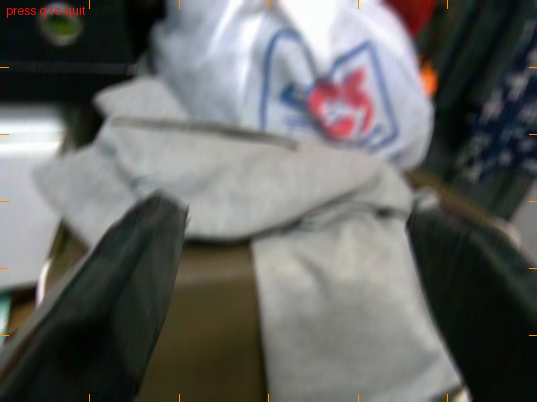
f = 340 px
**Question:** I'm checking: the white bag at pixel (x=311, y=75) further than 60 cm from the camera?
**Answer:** No.

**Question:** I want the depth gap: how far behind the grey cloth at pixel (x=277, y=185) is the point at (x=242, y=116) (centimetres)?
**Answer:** 6.1

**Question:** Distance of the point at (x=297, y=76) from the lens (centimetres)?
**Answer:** 29.9

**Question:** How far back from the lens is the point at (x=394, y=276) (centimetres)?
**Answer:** 23.1

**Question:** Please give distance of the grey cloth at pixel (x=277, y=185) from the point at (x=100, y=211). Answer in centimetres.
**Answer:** 11.1

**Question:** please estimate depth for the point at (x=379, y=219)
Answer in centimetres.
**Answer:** 26.2

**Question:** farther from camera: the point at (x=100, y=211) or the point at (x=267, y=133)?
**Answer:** point at (x=267, y=133)

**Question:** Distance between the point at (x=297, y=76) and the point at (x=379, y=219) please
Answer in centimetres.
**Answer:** 14.0

